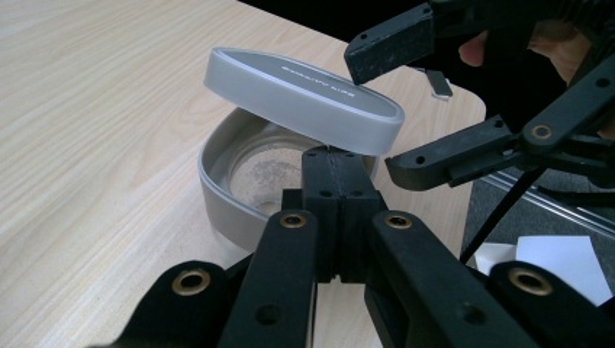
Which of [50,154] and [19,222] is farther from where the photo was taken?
[50,154]

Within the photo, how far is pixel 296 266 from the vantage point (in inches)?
2.39

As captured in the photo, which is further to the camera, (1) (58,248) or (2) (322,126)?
(1) (58,248)

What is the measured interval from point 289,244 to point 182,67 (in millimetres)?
319

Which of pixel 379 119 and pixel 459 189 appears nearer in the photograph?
pixel 379 119

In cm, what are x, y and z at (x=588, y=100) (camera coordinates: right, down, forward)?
(8.9, -2.3, 9.9)

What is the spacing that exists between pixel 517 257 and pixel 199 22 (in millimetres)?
917

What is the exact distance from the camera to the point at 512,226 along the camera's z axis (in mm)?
1044

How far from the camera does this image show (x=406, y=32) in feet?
0.451

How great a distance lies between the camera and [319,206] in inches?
3.32

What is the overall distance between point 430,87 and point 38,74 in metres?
0.407

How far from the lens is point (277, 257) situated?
0.207 ft

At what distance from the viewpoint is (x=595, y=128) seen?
0.329ft

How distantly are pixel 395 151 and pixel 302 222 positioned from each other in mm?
241

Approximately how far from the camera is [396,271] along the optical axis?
6.0 cm

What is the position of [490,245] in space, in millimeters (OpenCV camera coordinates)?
(519, 202, 885)

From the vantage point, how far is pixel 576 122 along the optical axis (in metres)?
0.097
